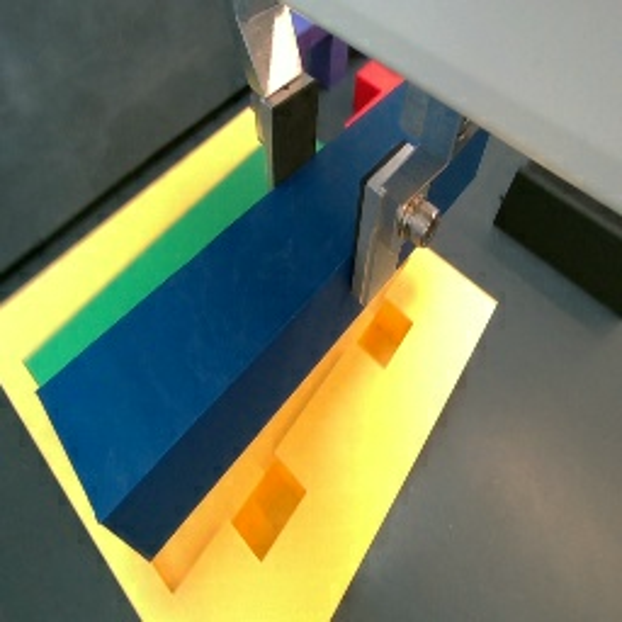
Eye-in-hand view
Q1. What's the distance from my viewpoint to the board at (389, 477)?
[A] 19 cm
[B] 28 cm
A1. A

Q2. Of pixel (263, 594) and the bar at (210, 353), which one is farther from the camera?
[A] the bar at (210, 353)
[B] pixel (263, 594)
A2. B

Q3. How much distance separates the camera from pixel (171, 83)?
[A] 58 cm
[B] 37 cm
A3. B

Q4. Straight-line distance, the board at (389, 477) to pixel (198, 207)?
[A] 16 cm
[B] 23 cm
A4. A

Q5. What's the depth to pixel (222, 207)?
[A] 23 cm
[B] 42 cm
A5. A

